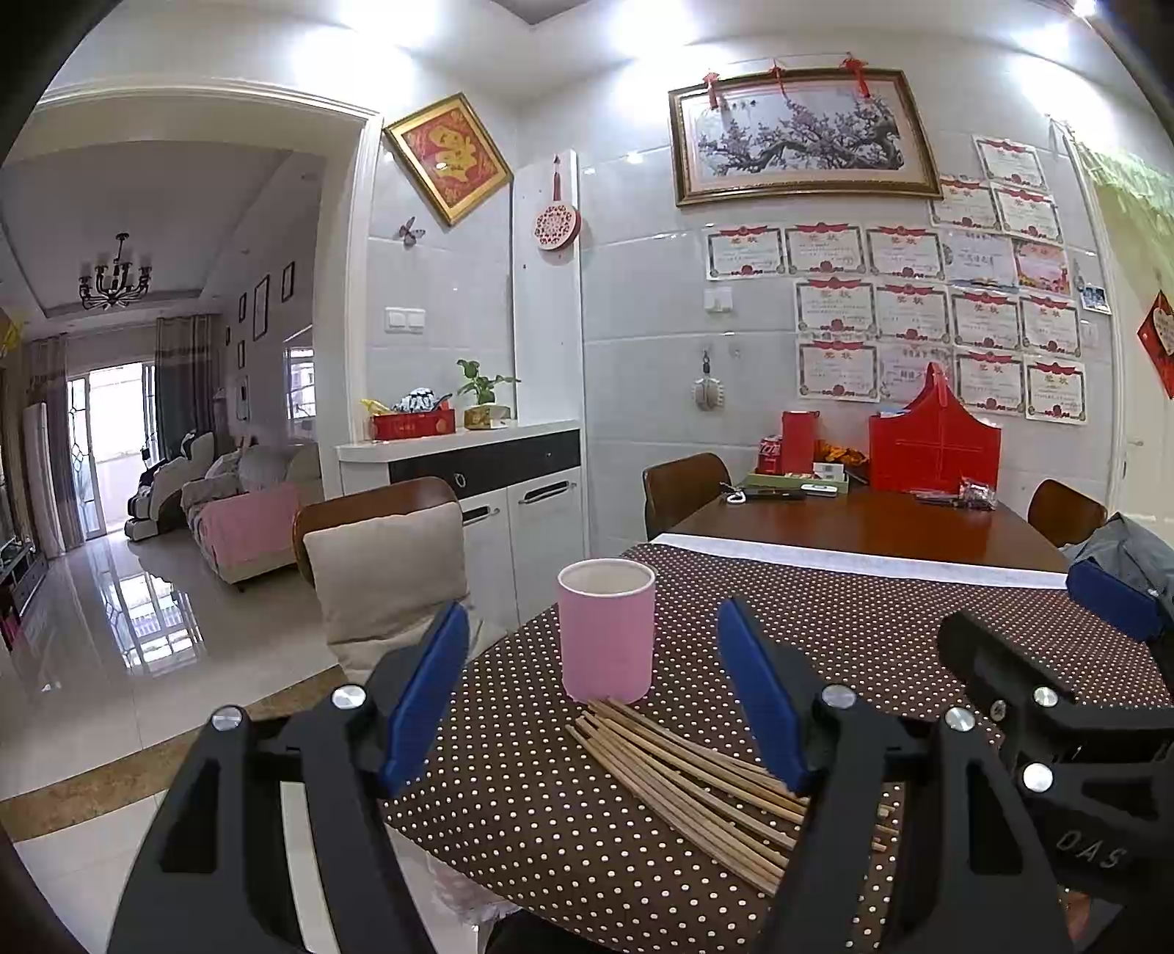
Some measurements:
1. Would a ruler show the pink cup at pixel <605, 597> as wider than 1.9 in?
yep
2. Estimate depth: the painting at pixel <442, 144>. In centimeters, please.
134.4 cm
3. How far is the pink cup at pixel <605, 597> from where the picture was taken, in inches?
13.1 in
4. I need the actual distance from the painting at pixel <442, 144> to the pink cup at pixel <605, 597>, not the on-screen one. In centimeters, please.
189.1 cm
